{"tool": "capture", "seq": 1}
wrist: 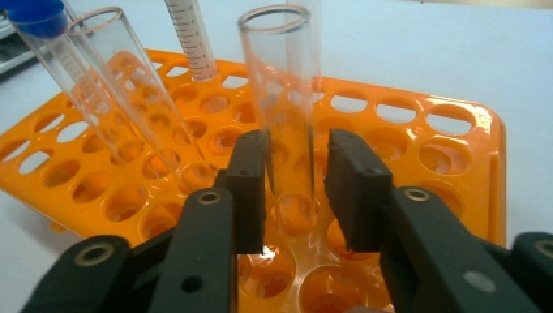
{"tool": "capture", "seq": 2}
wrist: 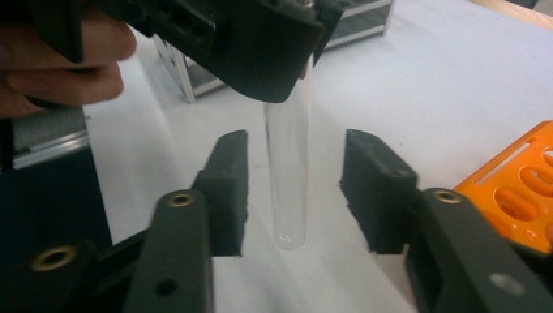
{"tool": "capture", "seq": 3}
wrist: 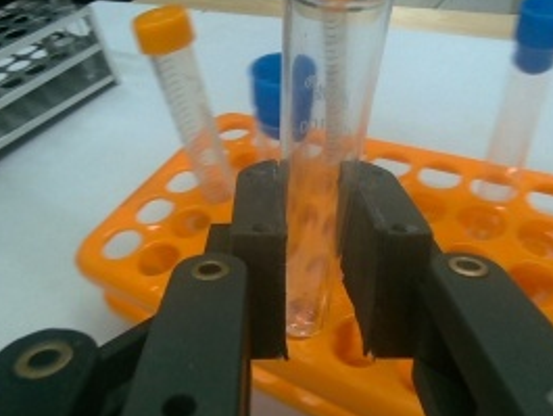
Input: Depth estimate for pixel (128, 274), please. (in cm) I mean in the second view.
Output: 6.5cm, roughly.
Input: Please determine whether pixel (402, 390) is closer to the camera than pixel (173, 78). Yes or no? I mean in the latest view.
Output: Yes
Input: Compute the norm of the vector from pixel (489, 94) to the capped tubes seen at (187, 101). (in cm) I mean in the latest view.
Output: Best guess: 23.8cm.
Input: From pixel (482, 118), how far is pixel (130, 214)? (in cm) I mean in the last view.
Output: About 23.4cm.
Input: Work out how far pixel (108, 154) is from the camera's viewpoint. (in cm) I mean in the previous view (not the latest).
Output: About 22.1cm from the camera.
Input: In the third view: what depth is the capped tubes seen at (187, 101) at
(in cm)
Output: The camera is 18.0cm from the capped tubes seen at (187, 101).
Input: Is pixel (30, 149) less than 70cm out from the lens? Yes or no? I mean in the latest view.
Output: Yes
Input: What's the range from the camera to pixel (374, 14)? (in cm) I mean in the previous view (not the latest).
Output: Depth: 31.0cm.
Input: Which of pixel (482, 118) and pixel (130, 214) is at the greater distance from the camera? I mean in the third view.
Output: The more distant is pixel (482, 118).
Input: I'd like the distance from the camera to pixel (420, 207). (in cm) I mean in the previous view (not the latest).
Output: Roughly 7.1cm from the viewpoint.
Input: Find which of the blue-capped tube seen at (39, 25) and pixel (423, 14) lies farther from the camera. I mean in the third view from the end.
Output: The more distant is pixel (423, 14).
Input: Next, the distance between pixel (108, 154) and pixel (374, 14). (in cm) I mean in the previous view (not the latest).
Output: Looks like 29.8cm.
